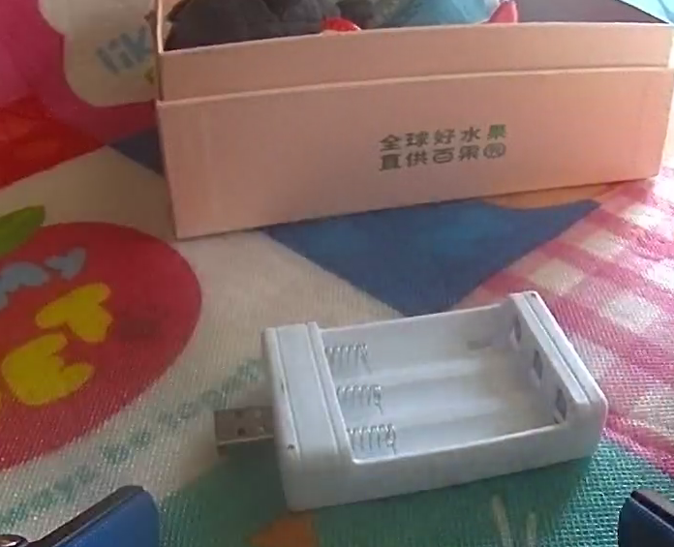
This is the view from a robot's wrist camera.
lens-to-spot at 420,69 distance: 23.9 cm
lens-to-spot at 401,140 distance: 25.1 cm
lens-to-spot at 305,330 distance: 18.2 cm
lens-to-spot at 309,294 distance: 22.6 cm
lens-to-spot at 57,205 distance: 28.3 cm
